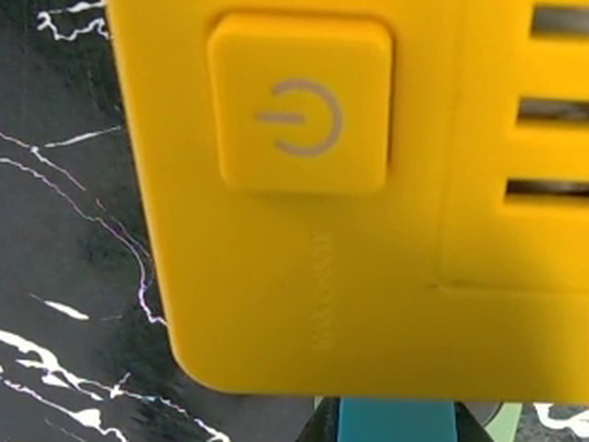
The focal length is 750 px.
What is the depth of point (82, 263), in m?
0.174
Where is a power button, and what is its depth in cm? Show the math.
Location: (300, 80)
Edge pixels: (295, 191), (301, 17)
Size in pixels = sqrt((301 - 295)^2 + (191 - 17)^2) = 174 px
True size: about 1.2 cm
Depth = focal length * true size / size in pixels = 750 * 1.2 / 174 = 5.2 cm
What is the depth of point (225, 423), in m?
0.210
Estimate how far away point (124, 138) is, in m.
0.153
